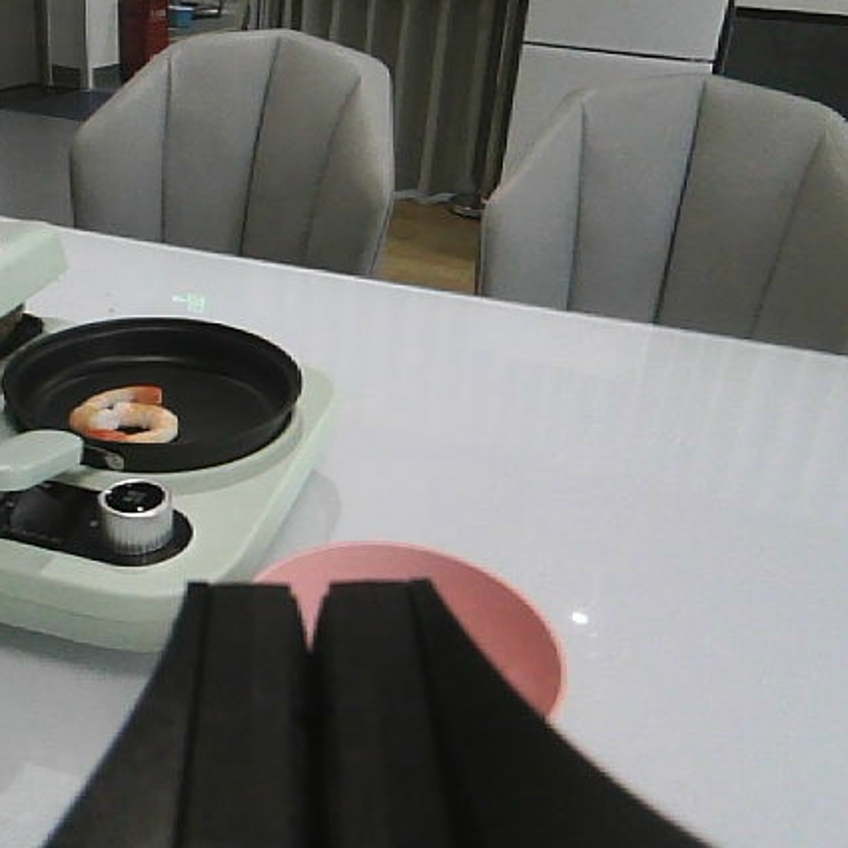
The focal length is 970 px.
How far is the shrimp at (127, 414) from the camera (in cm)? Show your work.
Physical span ≈ 5.5 cm
Opposite edges: (70, 414), (172, 414)
Apparent span = 172 - 70 = 102 px
Distance from the camera = focal length * physical span / apparent span = 970 * 5.5 / 102 = 52.3 cm
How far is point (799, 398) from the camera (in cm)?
75.7
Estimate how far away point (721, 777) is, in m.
0.409
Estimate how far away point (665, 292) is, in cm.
129.7
